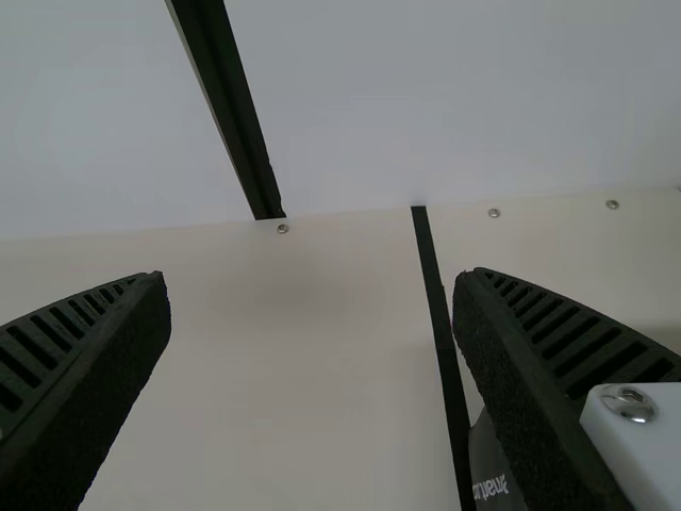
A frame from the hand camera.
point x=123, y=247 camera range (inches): 20
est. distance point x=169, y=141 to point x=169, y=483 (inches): 13
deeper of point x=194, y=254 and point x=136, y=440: point x=194, y=254
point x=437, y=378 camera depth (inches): 15
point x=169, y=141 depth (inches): 17
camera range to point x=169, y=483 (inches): 14
